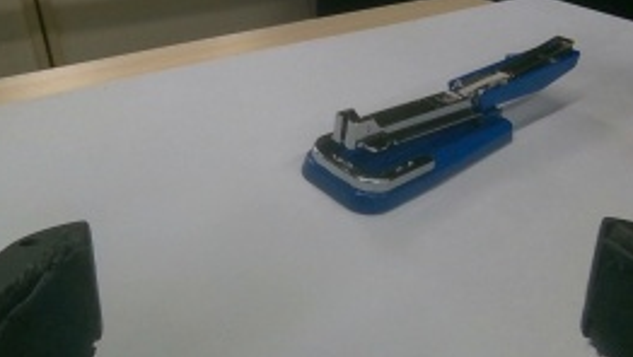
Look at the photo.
Report the point-to-point distance between the surface at x=288, y=85 and the surface at x=436, y=129. In metres, please. Tell me briefly. -> Around 0.130 meters.
I want to know how far the surface at x=344, y=170 is from the surface at x=303, y=177. In metres, please. Tell me briefly. -> Just about 0.030 meters.
distance the surface at x=554, y=27 and the surface at x=515, y=348
In metres, please. Tell me briefly. -> 0.412 meters
which is nearer, the surface at x=344, y=170 or the surface at x=554, y=27
Tell me briefly. -> Pretty sure it's the surface at x=344, y=170.
Okay, the surface at x=288, y=85 versus the surface at x=303, y=177: which one's closer to the camera? Tell me briefly. -> The surface at x=303, y=177, it seems.
Give me the depth of the surface at x=436, y=129. In metres, please. Tell me briefly. -> 0.289 meters or so.
